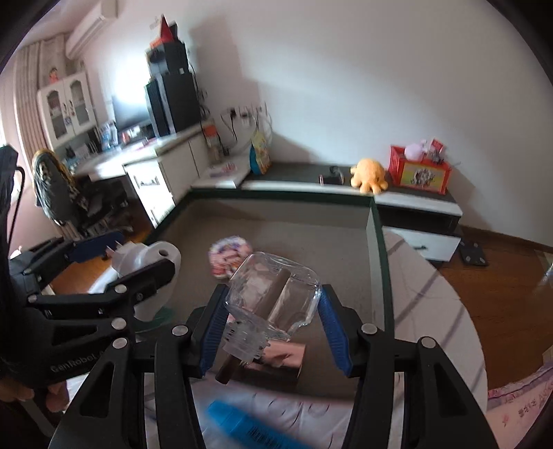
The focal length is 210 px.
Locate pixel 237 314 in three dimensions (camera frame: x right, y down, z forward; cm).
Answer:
(-1.8, 4.0, 10.3)

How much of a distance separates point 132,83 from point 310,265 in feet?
6.000

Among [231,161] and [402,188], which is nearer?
[402,188]

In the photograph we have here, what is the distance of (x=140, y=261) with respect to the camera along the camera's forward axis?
127mm

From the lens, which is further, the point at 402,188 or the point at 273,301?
the point at 402,188

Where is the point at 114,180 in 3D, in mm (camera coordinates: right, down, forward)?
(-1366, -485, 1417)

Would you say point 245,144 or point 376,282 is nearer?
point 376,282

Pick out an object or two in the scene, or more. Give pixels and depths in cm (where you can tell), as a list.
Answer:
- yellow plush toy (368,174): 89.3 cm
- striped cloth (432,304): 17.8 cm
- blue package (249,428)
- clear glass bottle (273,294)
- red box (420,171): 85.1 cm

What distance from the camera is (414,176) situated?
34.60 inches

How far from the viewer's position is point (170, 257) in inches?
5.55

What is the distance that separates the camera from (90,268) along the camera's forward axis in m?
1.265

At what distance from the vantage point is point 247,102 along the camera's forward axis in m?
1.073

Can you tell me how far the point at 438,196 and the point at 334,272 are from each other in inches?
40.87

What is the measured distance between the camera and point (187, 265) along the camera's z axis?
0.868 ft

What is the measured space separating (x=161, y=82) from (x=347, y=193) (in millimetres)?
1110

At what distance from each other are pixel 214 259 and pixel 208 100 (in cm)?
128.2

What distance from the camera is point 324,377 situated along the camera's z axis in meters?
0.150

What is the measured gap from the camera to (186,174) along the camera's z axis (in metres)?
1.069
